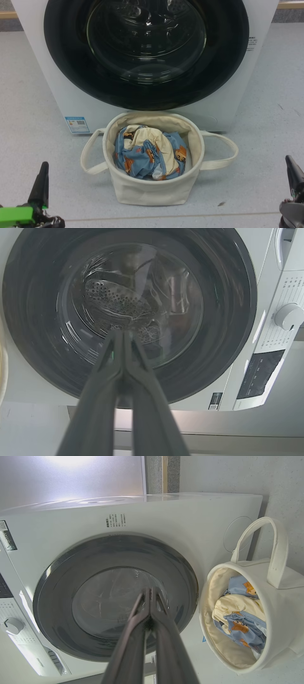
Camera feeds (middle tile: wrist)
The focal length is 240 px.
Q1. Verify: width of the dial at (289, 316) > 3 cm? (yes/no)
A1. Yes

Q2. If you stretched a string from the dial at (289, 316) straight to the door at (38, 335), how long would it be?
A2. About 52.6 cm

